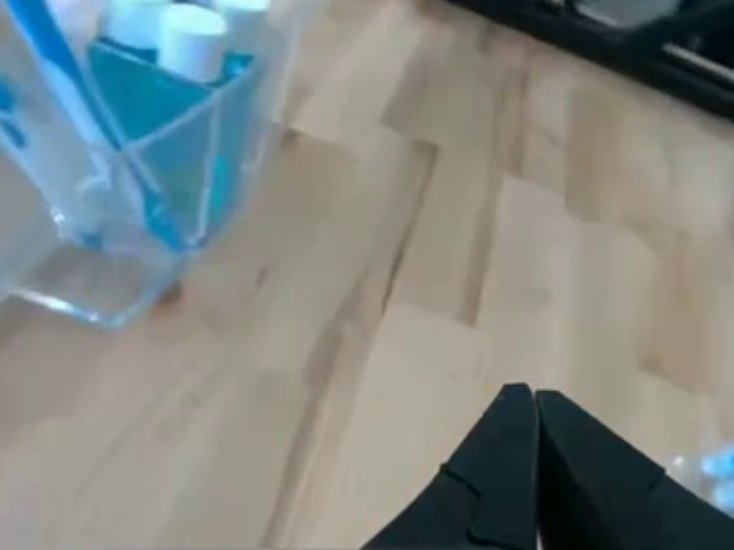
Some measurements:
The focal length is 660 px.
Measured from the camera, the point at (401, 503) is 24.6 cm away.
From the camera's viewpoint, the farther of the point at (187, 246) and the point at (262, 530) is the point at (187, 246).
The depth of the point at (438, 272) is 34.8 cm.
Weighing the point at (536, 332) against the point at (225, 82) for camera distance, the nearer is the point at (225, 82).
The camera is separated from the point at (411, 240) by 36.1 cm.
